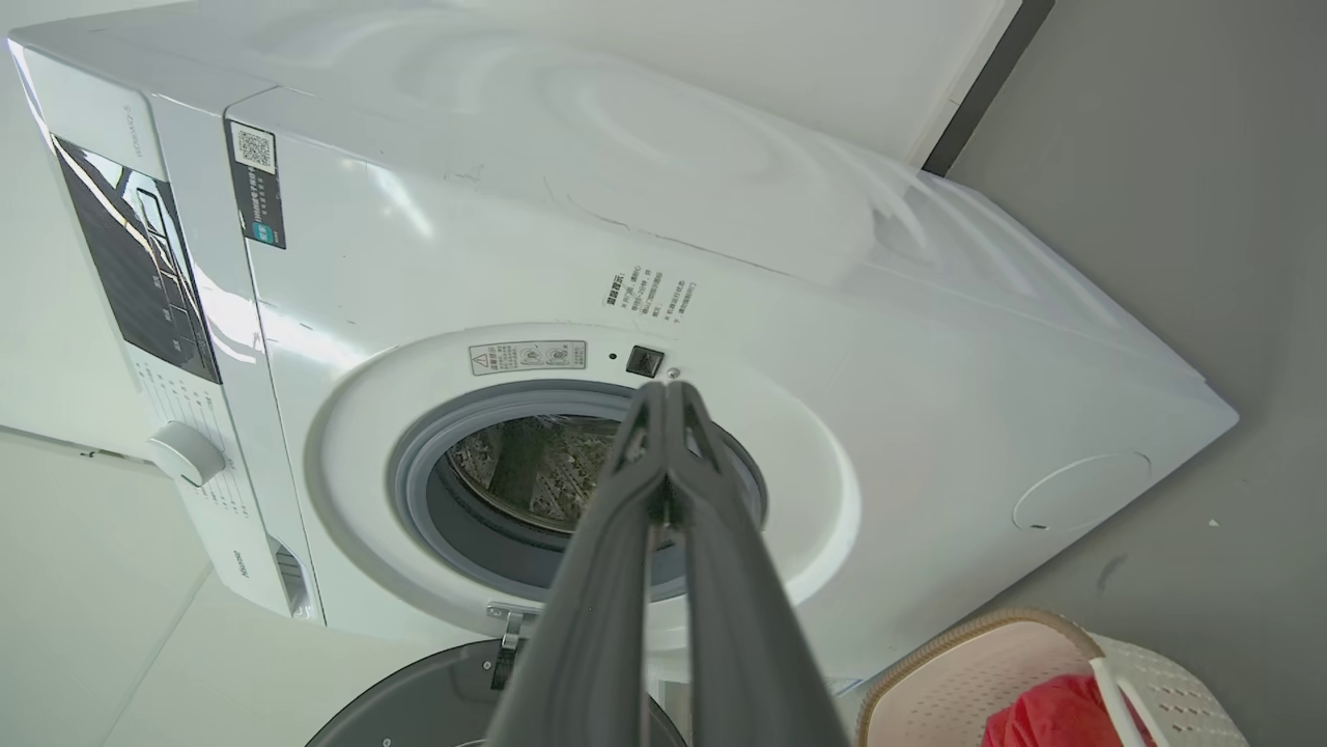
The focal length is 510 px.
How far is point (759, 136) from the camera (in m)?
0.57
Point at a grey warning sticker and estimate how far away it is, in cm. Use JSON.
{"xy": [545, 354], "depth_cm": 35.4}
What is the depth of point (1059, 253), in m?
0.61
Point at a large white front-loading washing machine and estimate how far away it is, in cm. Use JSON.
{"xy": [440, 226], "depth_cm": 27.4}
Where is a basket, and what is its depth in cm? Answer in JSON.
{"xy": [965, 675], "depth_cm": 47.7}
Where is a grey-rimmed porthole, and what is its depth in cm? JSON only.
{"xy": [477, 496], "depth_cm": 59.0}
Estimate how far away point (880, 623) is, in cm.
57.9
